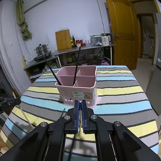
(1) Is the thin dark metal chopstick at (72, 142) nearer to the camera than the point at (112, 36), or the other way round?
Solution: the thin dark metal chopstick at (72, 142)
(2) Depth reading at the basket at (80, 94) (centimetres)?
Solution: 26cm
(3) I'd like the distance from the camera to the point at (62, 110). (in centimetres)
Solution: 30cm
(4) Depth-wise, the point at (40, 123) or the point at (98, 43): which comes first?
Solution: the point at (40, 123)
